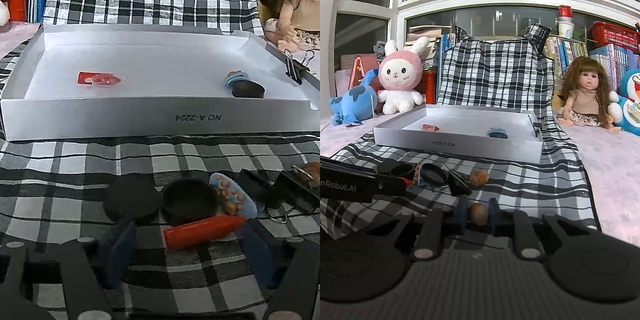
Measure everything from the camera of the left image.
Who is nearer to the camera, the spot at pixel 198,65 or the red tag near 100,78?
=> Of the spot at pixel 198,65 and the red tag near 100,78, the shallower in depth is the red tag near 100,78.
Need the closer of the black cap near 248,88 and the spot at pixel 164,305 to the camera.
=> The nearer to the camera, of the black cap near 248,88 and the spot at pixel 164,305, is the spot at pixel 164,305.
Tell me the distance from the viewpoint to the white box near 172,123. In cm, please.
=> The camera sees the white box near 172,123 at a depth of 24.3cm.
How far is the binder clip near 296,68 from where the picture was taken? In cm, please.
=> Looking through the camera, the binder clip near 296,68 is about 33.7cm away.
